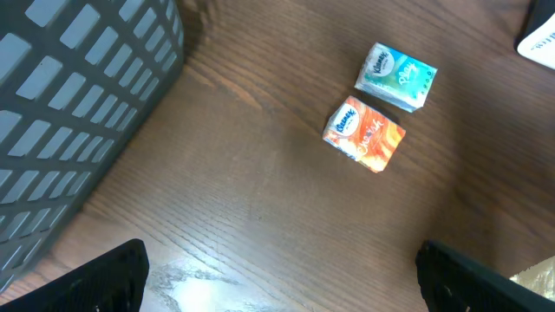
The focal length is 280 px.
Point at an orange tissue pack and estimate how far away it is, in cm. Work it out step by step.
Pixel: (361, 133)
Edges: (332, 115), (393, 152)
Apparent span = √((393 − 332)² + (152 − 115)²) = 71 px
Real span ≈ 7.4 cm
Distance = focal length × real span ÷ apparent span = 280 × 7.4 ÷ 71 = 29.2 cm
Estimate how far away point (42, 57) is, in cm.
14.6
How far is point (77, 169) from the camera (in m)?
0.240
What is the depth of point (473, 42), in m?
0.346
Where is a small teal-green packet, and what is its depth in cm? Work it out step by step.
Pixel: (395, 77)
Edges: (364, 64), (428, 92)
Apparent span = √((428 − 364)² + (92 − 64)²) = 70 px
Real span ≈ 7.5 cm
Distance = focal length × real span ÷ apparent span = 280 × 7.5 ÷ 70 = 30.0 cm
